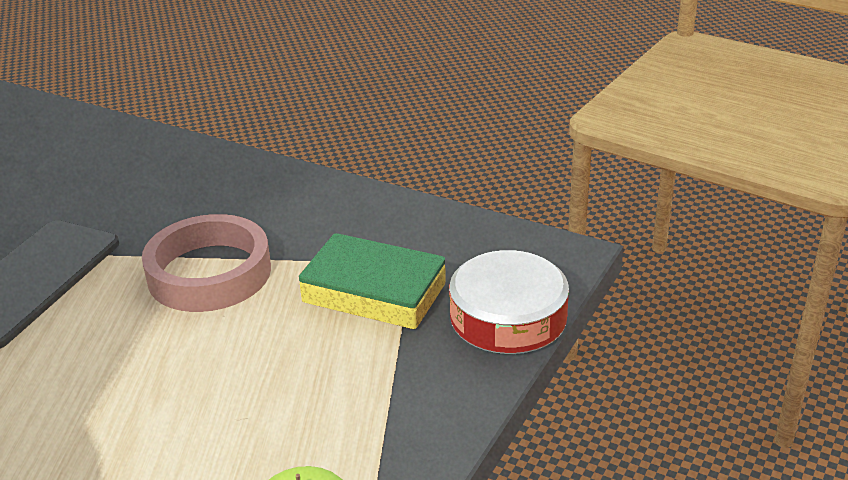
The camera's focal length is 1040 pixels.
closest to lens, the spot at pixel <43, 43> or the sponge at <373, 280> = the sponge at <373, 280>
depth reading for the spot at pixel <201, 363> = 73.0 cm
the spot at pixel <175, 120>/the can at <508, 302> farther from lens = the spot at pixel <175, 120>
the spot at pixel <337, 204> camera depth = 89.7 cm
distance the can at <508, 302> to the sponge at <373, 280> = 10.4 cm
